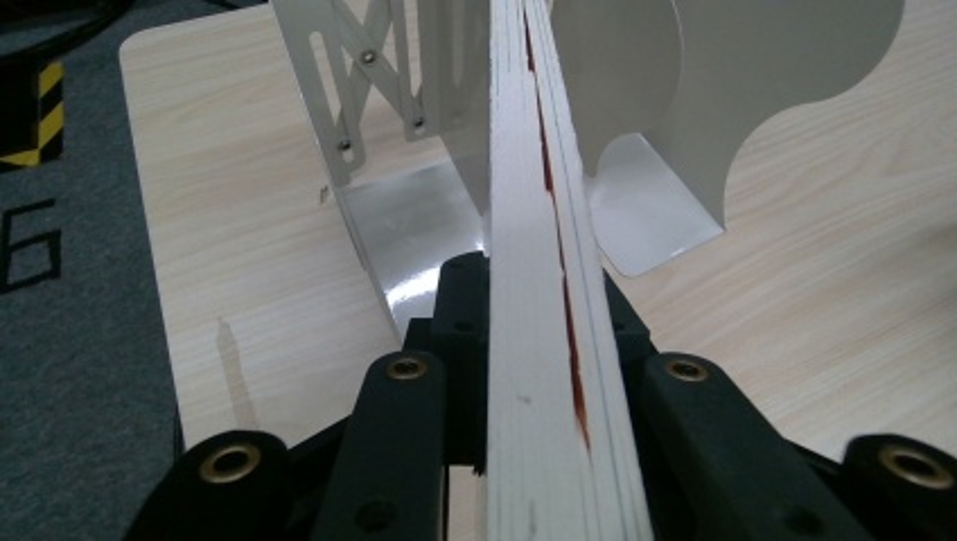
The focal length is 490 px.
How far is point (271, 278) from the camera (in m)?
0.302
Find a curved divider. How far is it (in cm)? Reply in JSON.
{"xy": [698, 102], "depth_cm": 31.3}
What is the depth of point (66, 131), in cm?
111.2
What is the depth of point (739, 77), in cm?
27.9
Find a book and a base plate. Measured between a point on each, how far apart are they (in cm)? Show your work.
Book: pixel (542, 280), depth ≈ 8.0 cm
Base plate: pixel (418, 226), depth ≈ 32.3 cm
Offset in the image plane ≈ 5.9 cm
Depth offset = 32.3 - 8.0 = 24.3 cm
Straight-line distance = √(offset in the image plane² + depth offset²) = √(5.9² + 24.3²) = 25.0 cm
